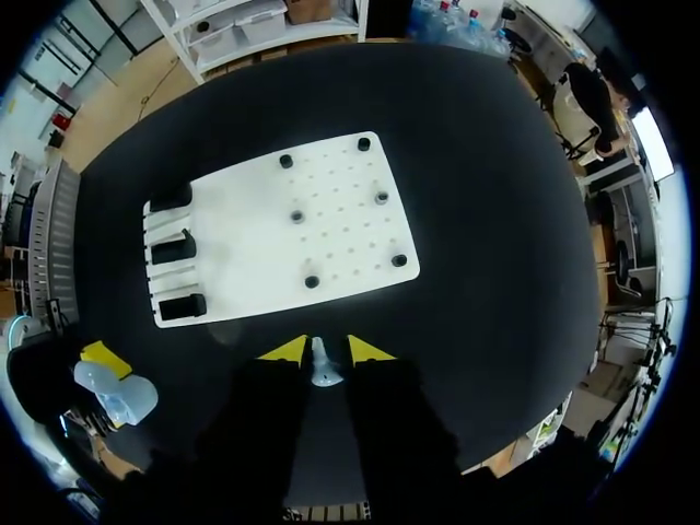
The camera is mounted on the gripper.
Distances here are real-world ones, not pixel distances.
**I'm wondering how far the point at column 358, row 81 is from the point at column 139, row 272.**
373 mm

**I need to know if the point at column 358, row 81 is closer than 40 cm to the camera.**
yes

